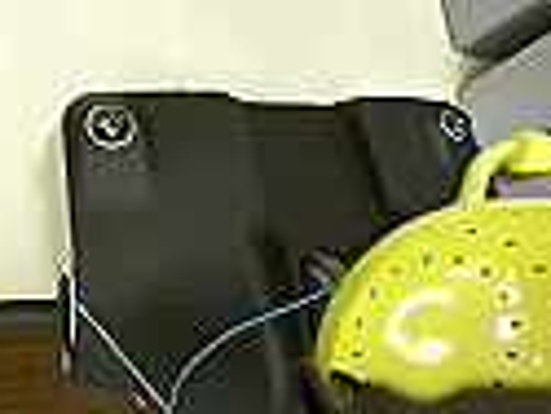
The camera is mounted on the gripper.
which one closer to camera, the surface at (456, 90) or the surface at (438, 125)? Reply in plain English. It looks like the surface at (438, 125) is nearer.
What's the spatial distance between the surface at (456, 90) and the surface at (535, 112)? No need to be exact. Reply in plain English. roughly 19 cm
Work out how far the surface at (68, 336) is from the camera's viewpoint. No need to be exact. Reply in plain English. Depth: 41 cm.
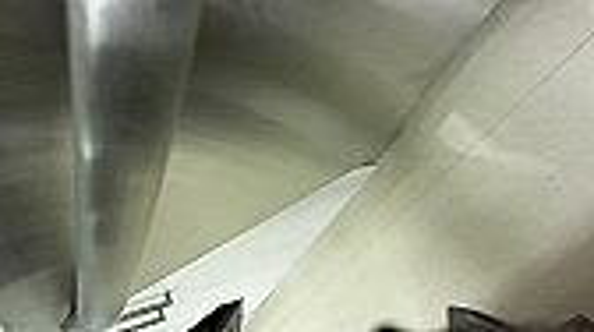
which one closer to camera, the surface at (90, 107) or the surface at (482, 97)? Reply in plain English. It looks like the surface at (90, 107) is nearer.
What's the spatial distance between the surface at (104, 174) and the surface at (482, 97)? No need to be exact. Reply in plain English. roughly 73 cm
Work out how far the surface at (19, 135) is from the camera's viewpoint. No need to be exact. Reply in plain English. Depth: 17 cm.
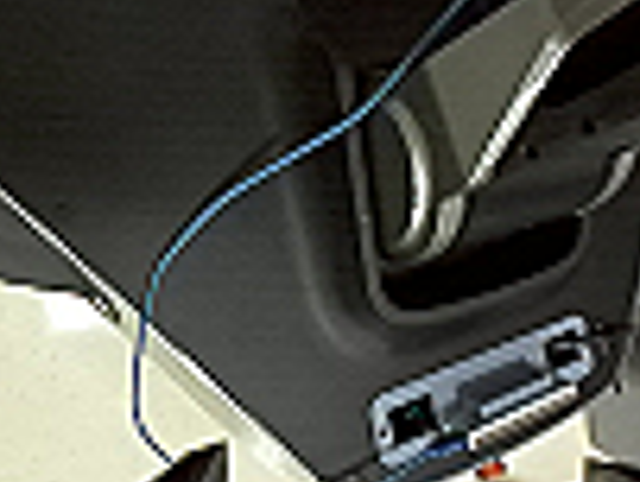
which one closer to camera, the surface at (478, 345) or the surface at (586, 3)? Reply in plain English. It looks like the surface at (586, 3) is nearer.
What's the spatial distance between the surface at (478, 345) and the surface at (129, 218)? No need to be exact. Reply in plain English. roughly 27 cm
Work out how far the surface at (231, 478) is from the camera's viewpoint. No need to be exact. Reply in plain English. Depth: 75 cm.
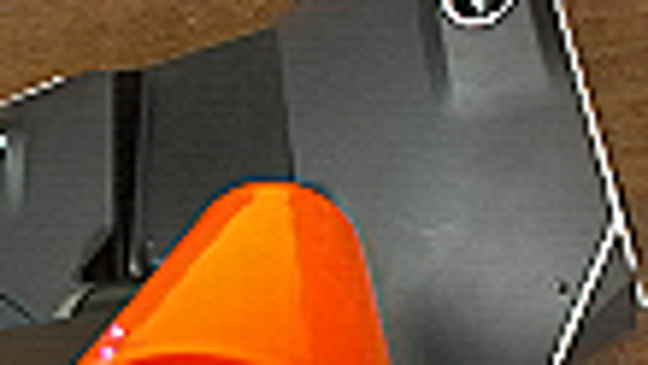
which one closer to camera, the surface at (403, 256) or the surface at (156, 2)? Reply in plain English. It looks like the surface at (403, 256) is nearer.
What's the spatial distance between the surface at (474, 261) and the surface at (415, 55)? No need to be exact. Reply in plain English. roughly 17 cm
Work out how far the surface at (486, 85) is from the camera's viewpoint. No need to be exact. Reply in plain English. Depth: 42 cm.
